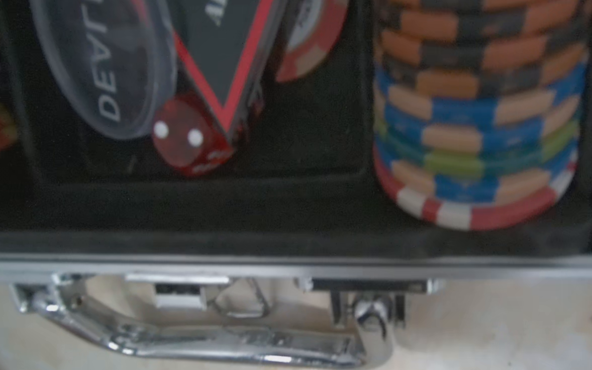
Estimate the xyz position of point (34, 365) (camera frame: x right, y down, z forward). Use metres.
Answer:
(-0.104, 0.069, 0.147)

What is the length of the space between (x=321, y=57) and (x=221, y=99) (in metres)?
0.03

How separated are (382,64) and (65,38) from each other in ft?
0.28

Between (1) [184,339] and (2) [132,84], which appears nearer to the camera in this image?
(2) [132,84]

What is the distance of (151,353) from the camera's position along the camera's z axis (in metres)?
0.12

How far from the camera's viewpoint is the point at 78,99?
4.05 inches

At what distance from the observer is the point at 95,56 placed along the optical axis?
99 millimetres

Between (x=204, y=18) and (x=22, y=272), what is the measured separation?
0.08m

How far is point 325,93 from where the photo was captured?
3.69 inches

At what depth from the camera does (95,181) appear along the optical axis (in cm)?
11.0

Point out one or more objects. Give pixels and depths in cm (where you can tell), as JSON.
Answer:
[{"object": "red die", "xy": [184, 140], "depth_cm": 9.3}, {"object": "clear round dealer button", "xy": [98, 24]}]

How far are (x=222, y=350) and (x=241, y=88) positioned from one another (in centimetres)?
8.1

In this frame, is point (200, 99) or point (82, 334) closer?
point (200, 99)

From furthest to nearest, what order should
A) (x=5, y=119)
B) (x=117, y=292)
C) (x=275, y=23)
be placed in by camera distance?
1. (x=117, y=292)
2. (x=5, y=119)
3. (x=275, y=23)

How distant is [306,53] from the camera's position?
0.09m

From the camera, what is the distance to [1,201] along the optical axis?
11.0 centimetres

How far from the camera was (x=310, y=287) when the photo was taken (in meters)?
0.08

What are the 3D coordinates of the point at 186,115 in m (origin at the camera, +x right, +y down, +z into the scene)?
(-0.027, -0.016, 0.091)
